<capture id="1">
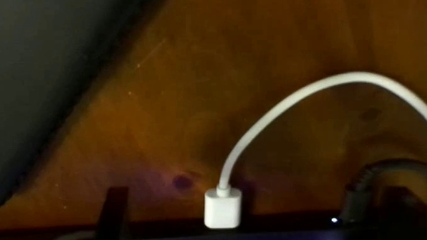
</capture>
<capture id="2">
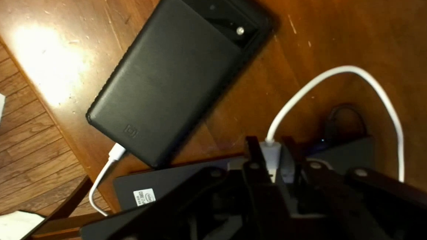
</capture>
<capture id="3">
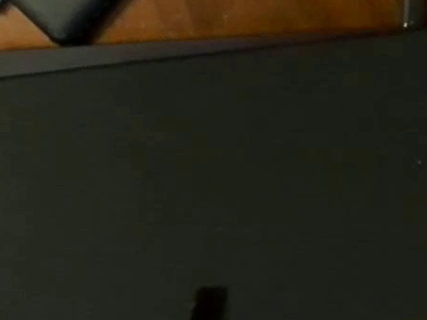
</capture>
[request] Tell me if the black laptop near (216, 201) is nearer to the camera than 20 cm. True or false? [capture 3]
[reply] false
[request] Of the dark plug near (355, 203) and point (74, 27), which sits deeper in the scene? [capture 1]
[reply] dark plug near (355, 203)
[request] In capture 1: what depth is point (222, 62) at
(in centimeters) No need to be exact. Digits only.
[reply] 17
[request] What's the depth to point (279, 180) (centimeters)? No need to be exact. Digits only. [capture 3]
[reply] 29
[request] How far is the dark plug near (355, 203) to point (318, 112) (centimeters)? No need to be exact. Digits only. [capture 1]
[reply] 4
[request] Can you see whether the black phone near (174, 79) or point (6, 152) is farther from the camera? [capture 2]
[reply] point (6, 152)
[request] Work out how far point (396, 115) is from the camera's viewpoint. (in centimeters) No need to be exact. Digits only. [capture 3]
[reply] 29
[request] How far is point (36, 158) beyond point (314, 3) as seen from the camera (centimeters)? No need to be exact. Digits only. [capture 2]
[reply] 83
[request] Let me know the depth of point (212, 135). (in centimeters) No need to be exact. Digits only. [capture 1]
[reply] 18
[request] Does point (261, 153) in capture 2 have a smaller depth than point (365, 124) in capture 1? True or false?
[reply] true
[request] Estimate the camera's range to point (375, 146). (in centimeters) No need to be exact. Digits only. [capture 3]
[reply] 30
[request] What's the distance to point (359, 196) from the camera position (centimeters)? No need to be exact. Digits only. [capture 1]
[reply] 19
